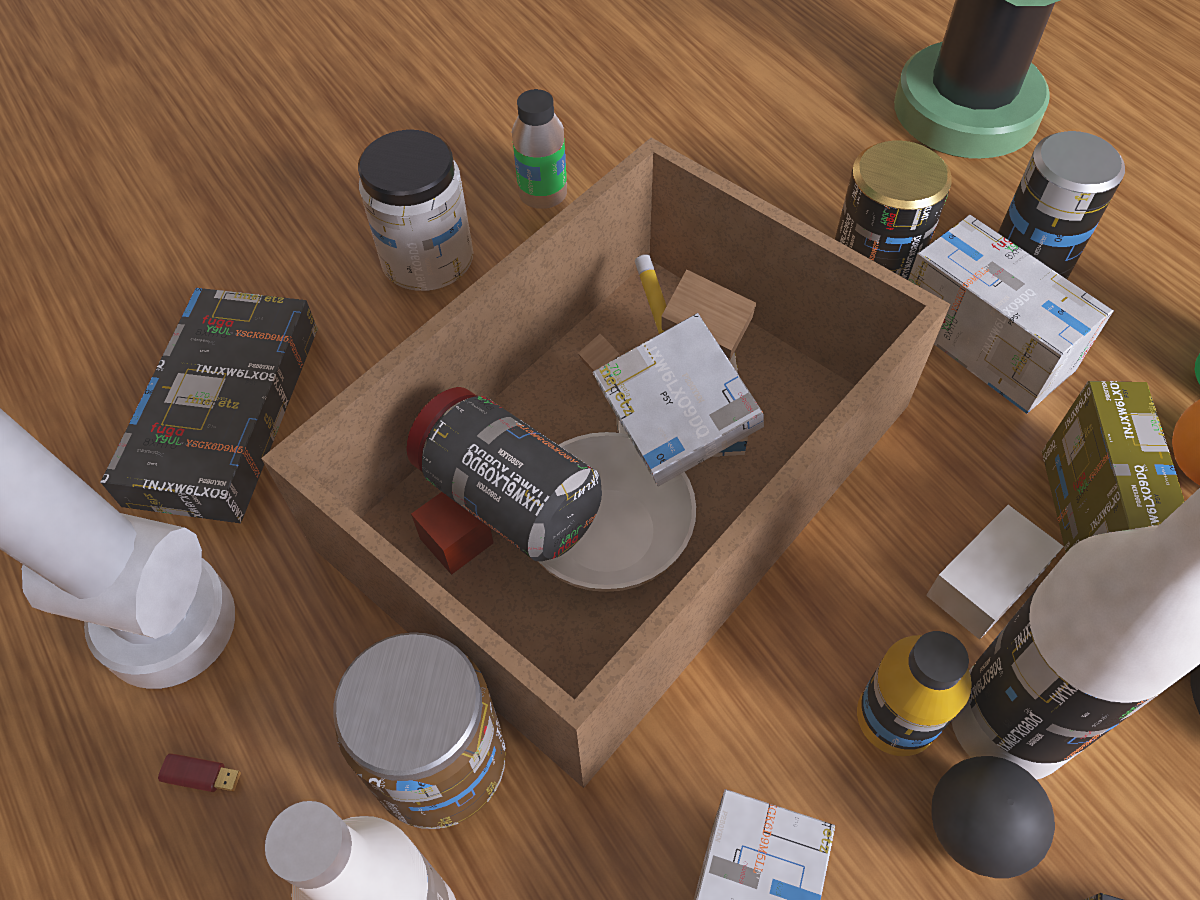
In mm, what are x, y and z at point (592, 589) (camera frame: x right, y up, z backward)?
(-5, -92, -663)

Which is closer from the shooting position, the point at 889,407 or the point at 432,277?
the point at 889,407

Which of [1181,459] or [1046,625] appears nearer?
[1046,625]

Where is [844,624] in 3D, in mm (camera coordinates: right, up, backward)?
(166, -119, -685)

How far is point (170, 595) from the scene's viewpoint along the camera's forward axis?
61.3 centimetres

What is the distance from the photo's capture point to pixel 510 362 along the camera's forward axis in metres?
0.775

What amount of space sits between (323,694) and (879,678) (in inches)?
13.98

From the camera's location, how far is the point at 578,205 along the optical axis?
73.6 cm

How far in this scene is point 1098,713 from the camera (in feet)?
1.696

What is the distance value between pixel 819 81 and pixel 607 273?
34.8 cm

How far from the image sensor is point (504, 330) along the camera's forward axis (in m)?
0.741

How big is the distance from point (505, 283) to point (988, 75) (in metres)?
0.489

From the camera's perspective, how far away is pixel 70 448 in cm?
77.3

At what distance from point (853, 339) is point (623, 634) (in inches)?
11.00

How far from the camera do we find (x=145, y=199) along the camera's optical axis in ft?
3.009

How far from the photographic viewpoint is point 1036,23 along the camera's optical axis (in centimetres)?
84.3

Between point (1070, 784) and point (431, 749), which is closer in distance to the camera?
point (431, 749)
